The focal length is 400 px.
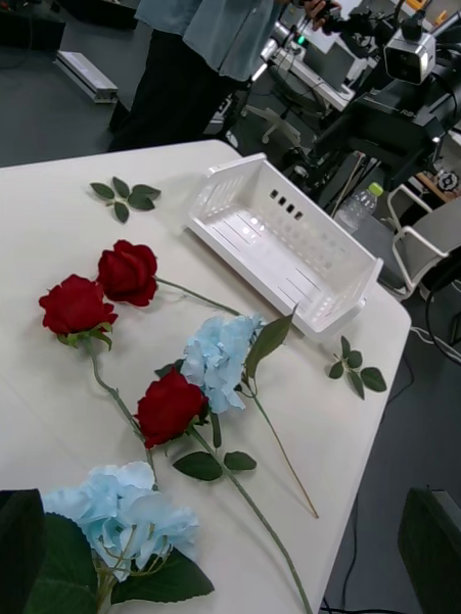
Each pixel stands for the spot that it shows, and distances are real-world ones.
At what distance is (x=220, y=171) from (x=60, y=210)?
0.29m

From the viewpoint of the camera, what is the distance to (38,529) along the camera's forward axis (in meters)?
0.10

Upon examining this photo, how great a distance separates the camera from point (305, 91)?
296.3 centimetres

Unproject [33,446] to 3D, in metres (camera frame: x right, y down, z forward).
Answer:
(-0.197, 0.140, 0.397)

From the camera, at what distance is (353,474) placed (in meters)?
0.60

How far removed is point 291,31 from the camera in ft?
6.21

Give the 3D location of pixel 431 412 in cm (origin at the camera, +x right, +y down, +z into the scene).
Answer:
(114.1, 59.8, 228.2)

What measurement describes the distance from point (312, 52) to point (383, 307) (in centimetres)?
242.0

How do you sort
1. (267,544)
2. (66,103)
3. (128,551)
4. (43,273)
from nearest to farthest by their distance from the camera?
(128,551), (267,544), (43,273), (66,103)

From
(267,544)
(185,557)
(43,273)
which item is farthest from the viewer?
(43,273)

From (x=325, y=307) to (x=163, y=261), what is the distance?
35.8 cm

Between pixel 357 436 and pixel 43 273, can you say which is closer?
pixel 43 273

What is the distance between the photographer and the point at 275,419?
0.59m

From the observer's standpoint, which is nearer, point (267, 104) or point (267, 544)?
point (267, 544)

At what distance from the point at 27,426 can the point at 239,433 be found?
0.26m

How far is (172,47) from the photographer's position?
1220 millimetres

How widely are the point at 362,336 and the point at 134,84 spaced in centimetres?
274.5

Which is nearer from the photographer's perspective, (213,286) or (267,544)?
(267,544)

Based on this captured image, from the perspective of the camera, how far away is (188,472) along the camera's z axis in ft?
1.52

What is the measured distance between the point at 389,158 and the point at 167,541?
0.47 metres

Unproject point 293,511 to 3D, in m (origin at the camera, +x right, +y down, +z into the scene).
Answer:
(0.080, 0.260, 0.509)

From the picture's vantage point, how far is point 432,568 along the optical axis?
93 mm

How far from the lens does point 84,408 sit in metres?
0.45
